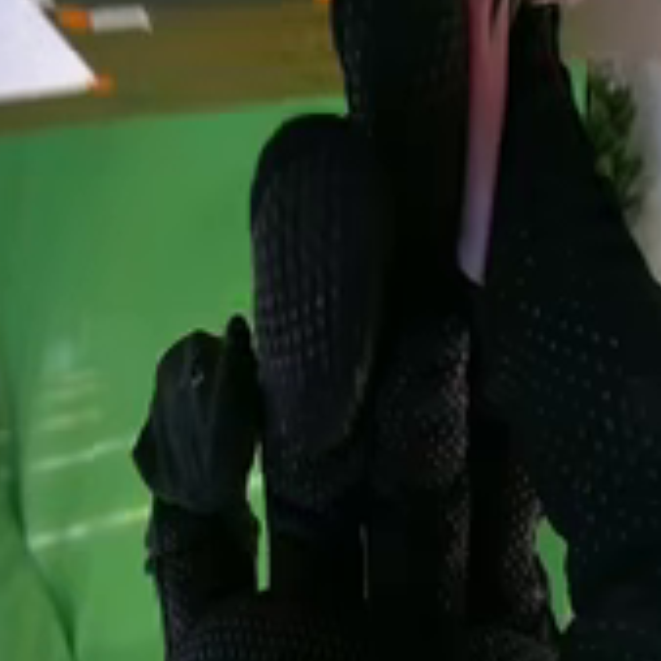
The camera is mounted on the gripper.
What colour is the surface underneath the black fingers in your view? Green
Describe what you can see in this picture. Black, textured glove-like fingers fill much of the view, with a thin pinkish-white object between them, a bright surface behind, a brown strip with a white item at the top left, and some leafy foliage at the right edge.
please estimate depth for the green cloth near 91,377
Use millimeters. 1093 mm
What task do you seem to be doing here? You seem to be gripping or handling a thin pinkish-white object.
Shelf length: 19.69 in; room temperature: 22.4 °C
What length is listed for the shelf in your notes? 19.69 in
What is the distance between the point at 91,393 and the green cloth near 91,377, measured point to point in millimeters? 22 mm
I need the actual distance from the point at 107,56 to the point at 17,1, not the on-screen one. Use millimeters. 52 mm
